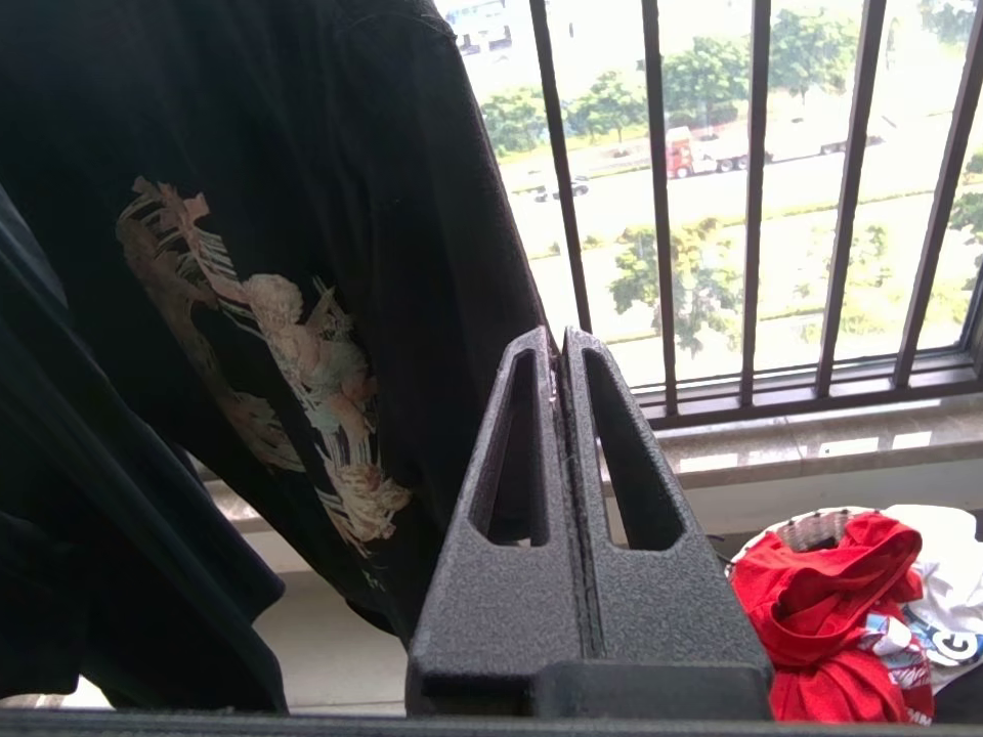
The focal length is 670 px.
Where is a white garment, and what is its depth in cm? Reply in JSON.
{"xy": [956, 617], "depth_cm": 81.9}
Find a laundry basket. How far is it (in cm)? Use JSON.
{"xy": [810, 528], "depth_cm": 96.4}
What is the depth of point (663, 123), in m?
0.861
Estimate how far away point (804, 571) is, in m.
0.828
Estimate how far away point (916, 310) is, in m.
1.028
